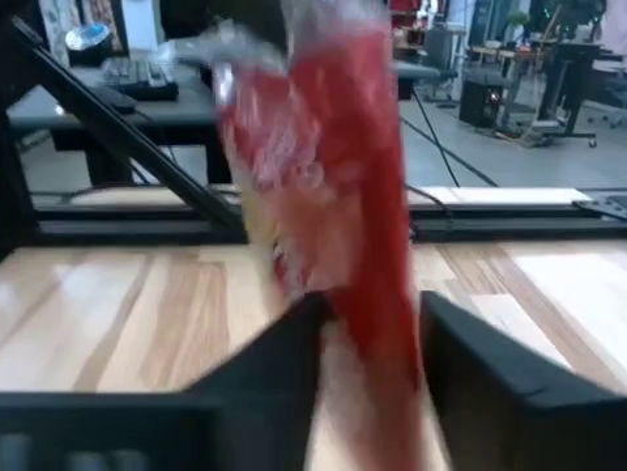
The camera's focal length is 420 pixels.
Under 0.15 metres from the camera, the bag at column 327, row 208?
yes
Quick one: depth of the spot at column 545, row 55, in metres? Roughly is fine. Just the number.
4.06
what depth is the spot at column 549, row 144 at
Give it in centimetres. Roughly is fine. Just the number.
404
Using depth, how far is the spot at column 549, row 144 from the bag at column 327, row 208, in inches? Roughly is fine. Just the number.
183
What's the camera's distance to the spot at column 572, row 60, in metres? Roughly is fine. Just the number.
3.96
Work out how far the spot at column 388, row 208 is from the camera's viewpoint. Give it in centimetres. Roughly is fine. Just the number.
9
